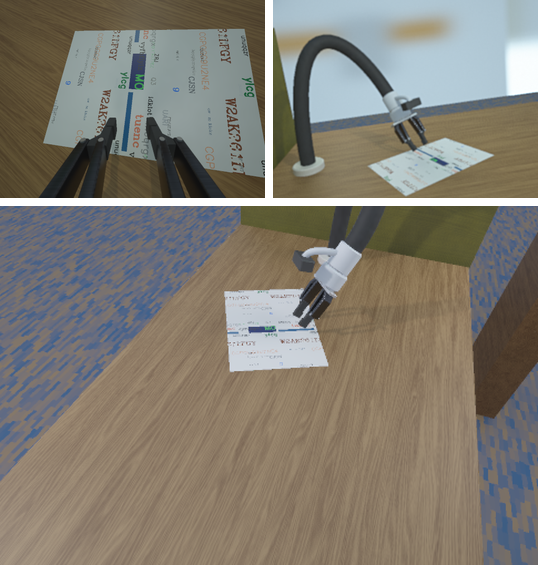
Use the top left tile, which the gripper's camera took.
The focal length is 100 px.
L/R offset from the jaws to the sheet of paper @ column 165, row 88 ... Right by 0.05 metres
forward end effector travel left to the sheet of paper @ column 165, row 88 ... 0.04 metres
